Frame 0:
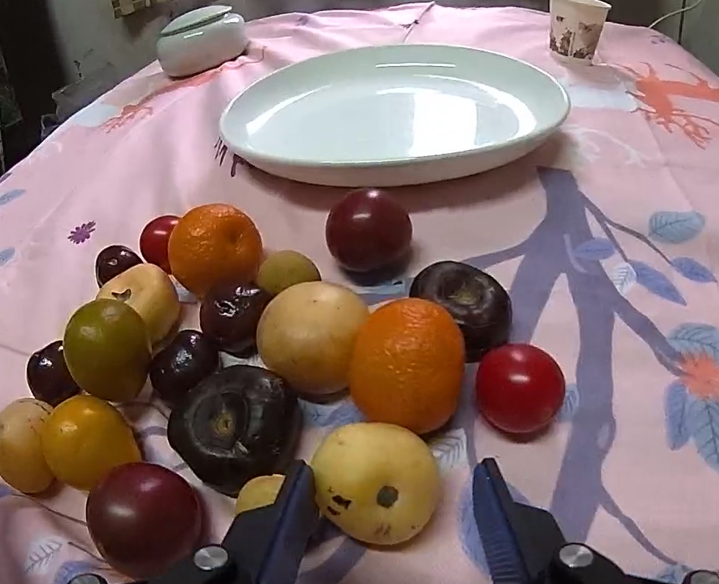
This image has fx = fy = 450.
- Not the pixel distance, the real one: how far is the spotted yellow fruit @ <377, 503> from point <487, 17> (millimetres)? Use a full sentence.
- The distance of the spotted yellow fruit @ <377, 503> from point <487, 17> is about 712 millimeters.
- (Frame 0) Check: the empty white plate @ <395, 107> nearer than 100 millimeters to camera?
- nope
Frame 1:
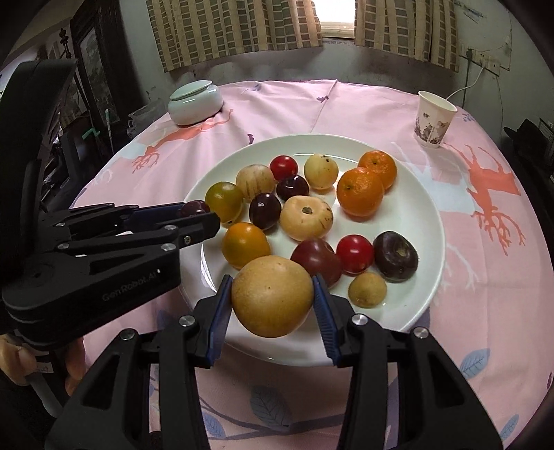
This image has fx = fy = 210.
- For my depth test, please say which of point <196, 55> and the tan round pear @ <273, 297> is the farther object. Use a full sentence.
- Of the two, point <196, 55> and the tan round pear @ <273, 297>, the farther is point <196, 55>.
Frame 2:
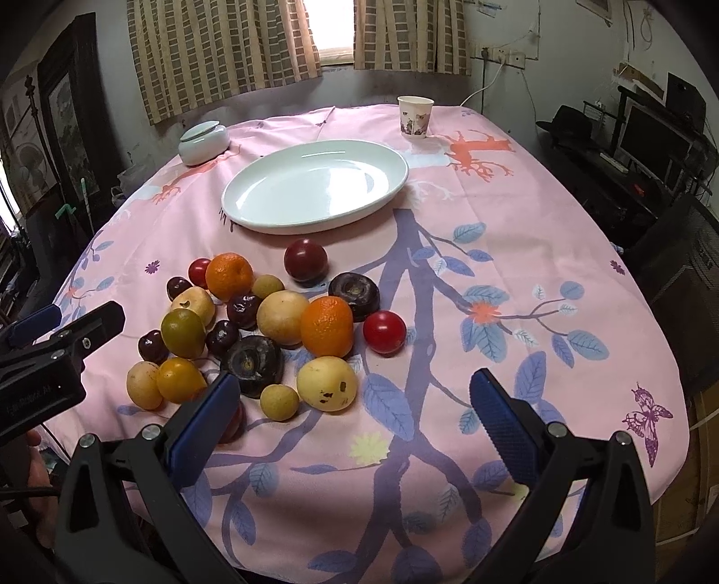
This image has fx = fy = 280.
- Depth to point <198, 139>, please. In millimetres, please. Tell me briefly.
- Measured from the camera, point <198, 139> is 505 millimeters away.
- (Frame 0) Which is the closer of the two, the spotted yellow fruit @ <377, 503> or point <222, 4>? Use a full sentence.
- Checking the spotted yellow fruit @ <377, 503> against point <222, 4>, the one with less depth is the spotted yellow fruit @ <377, 503>.
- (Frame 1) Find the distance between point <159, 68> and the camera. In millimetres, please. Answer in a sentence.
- The distance between the camera and point <159, 68> comes out to 980 millimeters.
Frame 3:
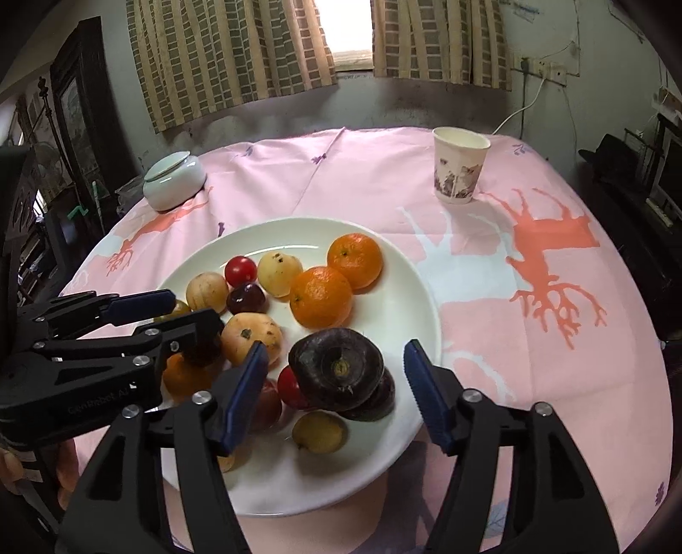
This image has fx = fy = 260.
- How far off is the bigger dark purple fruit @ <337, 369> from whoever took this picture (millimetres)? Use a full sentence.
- The distance from the camera to the bigger dark purple fruit @ <337, 369> is 127 millimeters.
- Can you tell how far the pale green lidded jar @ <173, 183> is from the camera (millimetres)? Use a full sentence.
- The pale green lidded jar @ <173, 183> lies at roughly 398 millimeters from the camera.
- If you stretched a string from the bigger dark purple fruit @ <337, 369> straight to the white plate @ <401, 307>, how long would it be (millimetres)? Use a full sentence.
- distance from the bigger dark purple fruit @ <337, 369> to the white plate @ <401, 307> is roughly 83 millimeters
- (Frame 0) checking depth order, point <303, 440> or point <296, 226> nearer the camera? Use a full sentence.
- Of point <303, 440> and point <296, 226>, the camera is closer to point <303, 440>.
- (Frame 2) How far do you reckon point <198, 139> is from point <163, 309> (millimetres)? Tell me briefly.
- The distance from point <198, 139> to point <163, 309> is 490 millimeters.
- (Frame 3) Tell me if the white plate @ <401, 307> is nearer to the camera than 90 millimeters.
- nope
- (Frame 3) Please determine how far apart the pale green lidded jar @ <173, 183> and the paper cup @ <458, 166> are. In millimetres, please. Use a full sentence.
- The pale green lidded jar @ <173, 183> and the paper cup @ <458, 166> sit about 470 millimeters from each other.
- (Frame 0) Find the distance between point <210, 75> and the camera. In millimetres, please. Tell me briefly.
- The range from the camera to point <210, 75> is 536 millimeters.
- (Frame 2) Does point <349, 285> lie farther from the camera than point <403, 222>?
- nope
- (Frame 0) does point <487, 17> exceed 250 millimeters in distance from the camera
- yep
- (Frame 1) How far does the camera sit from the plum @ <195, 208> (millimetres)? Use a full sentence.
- The distance from the camera to the plum @ <195, 208> is 152 millimeters.
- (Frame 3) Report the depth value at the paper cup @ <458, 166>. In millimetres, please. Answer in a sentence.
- The distance between the camera and the paper cup @ <458, 166> comes out to 256 millimeters.
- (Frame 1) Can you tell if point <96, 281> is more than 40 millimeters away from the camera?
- yep
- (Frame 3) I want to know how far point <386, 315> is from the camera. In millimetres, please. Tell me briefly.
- The distance from the camera to point <386, 315> is 196 millimeters.
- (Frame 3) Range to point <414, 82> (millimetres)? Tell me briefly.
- The camera sees point <414, 82> at a depth of 728 millimeters.
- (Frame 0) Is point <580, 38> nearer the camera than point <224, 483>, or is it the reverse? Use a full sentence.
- Comparing how far point <580, 38> and point <224, 483> are from the camera, the nearer is point <224, 483>.
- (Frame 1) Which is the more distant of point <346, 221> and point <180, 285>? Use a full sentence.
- Between point <346, 221> and point <180, 285>, the one lying at greater depth is point <346, 221>.
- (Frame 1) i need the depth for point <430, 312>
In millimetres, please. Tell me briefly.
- Point <430, 312> has a depth from the camera of 136 millimeters.
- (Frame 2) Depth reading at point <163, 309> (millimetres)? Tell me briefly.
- The camera sees point <163, 309> at a depth of 252 millimeters.
